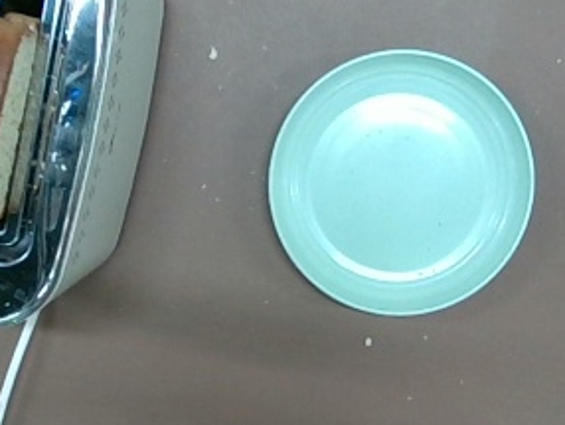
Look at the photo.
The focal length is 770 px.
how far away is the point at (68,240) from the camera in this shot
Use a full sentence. The point at (68,240) sits 42.4 centimeters from the camera.
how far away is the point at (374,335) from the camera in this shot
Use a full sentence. The point at (374,335) sits 60.8 centimeters from the camera.
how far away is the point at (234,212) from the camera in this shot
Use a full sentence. The point at (234,212) sits 59.7 centimeters from the camera.
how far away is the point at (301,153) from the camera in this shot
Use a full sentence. The point at (301,153) sits 58.2 centimeters from the camera.
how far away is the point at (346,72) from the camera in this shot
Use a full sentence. The point at (346,72) sits 56.8 centimeters from the camera.
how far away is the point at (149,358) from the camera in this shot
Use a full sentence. The point at (149,358) sits 60.8 centimeters from the camera.
